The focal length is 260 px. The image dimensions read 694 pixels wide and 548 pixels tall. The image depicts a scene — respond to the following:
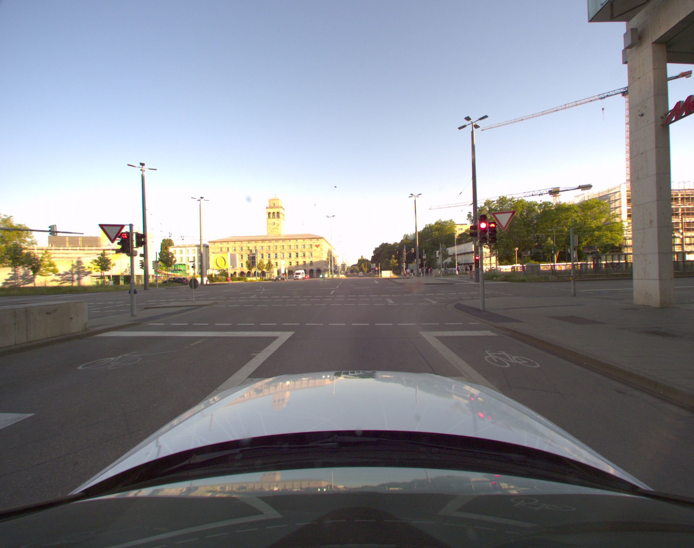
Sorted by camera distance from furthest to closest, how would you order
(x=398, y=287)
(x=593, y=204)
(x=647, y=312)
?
(x=593, y=204)
(x=398, y=287)
(x=647, y=312)

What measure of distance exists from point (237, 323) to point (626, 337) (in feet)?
31.9

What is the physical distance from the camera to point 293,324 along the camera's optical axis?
7.69m

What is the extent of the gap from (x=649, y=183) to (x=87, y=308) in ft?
59.4

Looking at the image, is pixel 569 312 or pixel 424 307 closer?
pixel 569 312

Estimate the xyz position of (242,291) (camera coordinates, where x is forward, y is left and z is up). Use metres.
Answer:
(22.73, 9.57, -1.64)

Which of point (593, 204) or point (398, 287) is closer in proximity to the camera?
point (398, 287)

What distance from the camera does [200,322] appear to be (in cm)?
832

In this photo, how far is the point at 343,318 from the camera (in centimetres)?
865

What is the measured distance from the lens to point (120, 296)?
22839 mm

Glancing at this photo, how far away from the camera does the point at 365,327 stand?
7212 mm

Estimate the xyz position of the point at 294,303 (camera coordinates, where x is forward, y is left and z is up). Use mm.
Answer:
(13051, 2905, -1521)

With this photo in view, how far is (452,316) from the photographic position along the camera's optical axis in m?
8.97

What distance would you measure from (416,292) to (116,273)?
237 feet

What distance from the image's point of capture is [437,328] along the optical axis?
706cm

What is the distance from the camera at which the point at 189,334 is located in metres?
6.65

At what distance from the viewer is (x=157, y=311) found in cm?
1119

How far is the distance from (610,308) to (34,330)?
53.7 feet

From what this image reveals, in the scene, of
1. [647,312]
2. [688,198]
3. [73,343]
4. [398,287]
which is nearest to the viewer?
[73,343]

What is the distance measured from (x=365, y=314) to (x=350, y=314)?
57 cm

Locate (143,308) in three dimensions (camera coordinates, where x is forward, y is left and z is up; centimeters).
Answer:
(1341, 1078, -182)

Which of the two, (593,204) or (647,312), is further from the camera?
(593,204)

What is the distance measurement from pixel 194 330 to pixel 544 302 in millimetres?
13315
